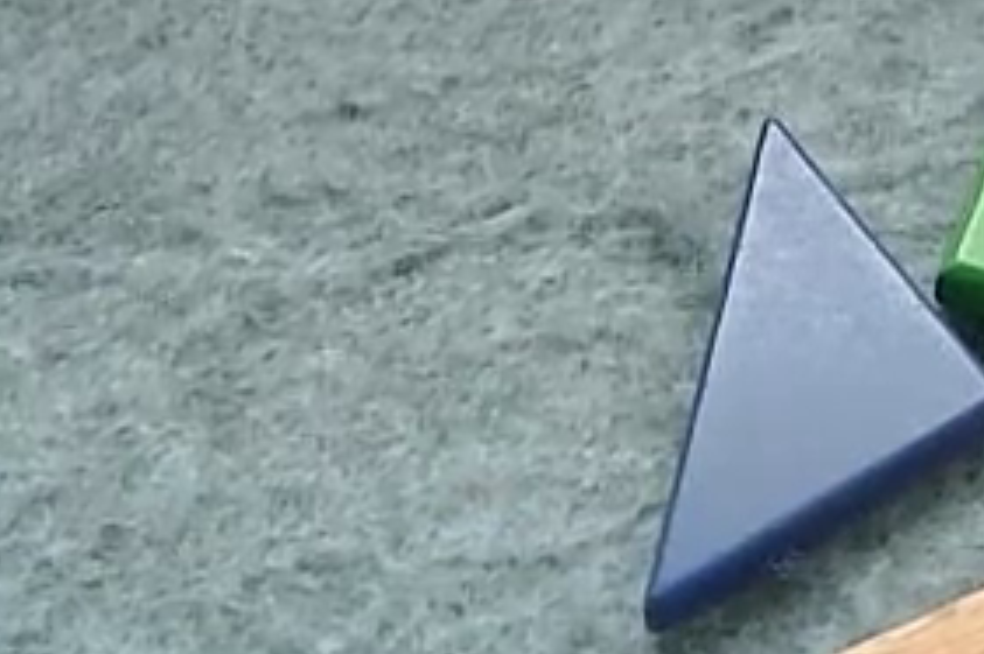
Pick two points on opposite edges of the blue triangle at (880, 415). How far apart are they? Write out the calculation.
Physical span: about 3.2 cm
Edges: (701, 371), (983, 441)
Apparent span = sqrt((983 - 701)^2 + (441 - 371)^2) = 291 px
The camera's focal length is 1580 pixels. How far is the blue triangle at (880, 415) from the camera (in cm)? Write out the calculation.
Depth = focal length * physical span / apparent span = 1580 * 3.2 / 291 = 17.4 cm
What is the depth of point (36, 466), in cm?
20.3
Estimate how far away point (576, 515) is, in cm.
18.6
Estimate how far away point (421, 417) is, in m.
0.195
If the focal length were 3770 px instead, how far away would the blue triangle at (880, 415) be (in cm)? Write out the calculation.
Depth = focal length * physical span / apparent span = 3770 * 3.2 / 291 = 41.5 cm
